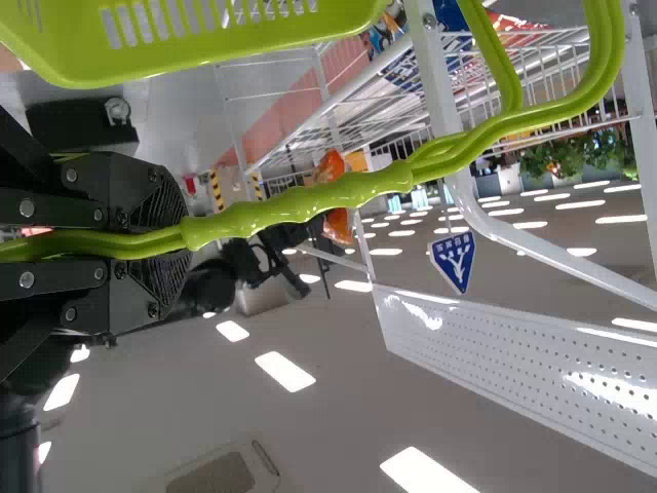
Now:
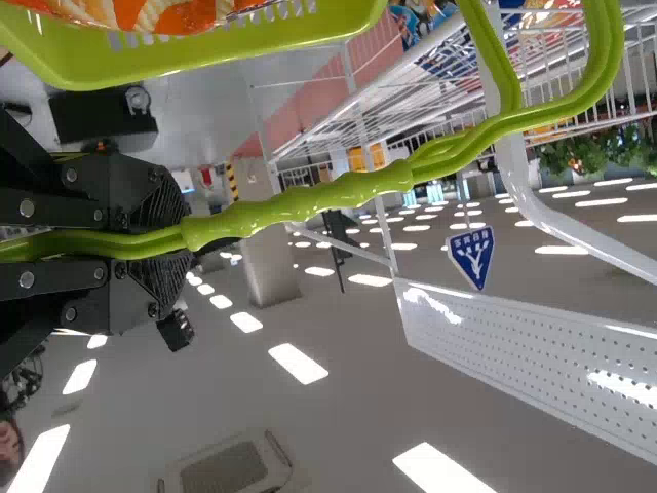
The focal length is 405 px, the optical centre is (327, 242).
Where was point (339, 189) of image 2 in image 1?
moved
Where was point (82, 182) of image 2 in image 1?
on the gripper
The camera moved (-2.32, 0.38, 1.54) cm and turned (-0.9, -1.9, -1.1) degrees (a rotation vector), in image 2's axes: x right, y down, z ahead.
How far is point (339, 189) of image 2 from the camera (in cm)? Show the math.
Same point in image 1: it moved, so can't triangulate
Depth by eye ≈ 16.4 cm
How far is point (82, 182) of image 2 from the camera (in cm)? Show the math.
Same point in image 1: it moves with the camera, so can't triangulate
Depth by eye ≈ 13.8 cm
